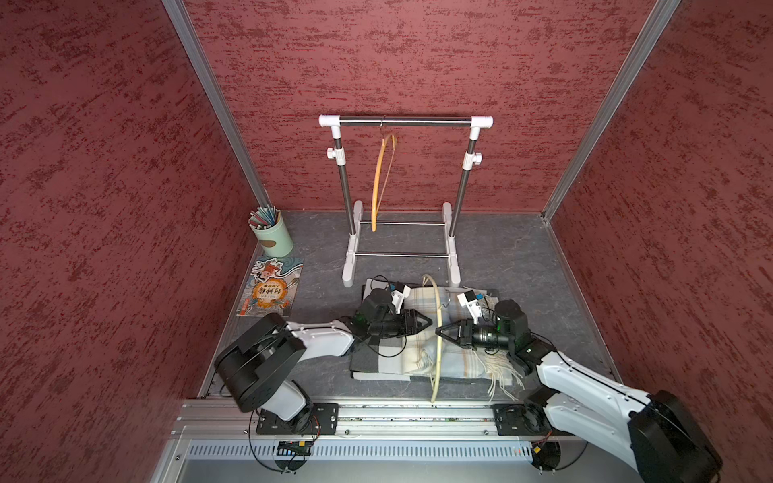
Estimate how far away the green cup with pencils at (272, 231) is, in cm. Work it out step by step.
Edge pixels: (258, 238), (286, 224)
True size ≈ 11.3 cm
Apparent size = √((286 - 258)² + (238 - 224)²) = 31 px
Focal length ≈ 290 px
Distance = focal length × true size / apparent size = 290 × 11.3 / 31 = 105.7 cm
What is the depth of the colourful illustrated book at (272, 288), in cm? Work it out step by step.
Edge pixels: (249, 282), (295, 294)
True size ≈ 16.8 cm
Apparent size = √((295 - 249)² + (294 - 282)²) = 48 px
Distance = focal length × true size / apparent size = 290 × 16.8 / 48 = 101.5 cm
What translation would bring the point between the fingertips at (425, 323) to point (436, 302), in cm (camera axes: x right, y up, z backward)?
2.9, 6.3, 1.4
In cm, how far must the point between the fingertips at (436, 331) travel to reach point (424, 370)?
11.3
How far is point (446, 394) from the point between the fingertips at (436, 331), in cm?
18.2
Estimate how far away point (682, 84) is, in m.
0.689
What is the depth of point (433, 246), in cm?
112.7
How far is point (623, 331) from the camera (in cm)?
86.6
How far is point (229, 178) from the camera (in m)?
0.981
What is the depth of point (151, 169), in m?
0.667
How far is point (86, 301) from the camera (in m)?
0.531
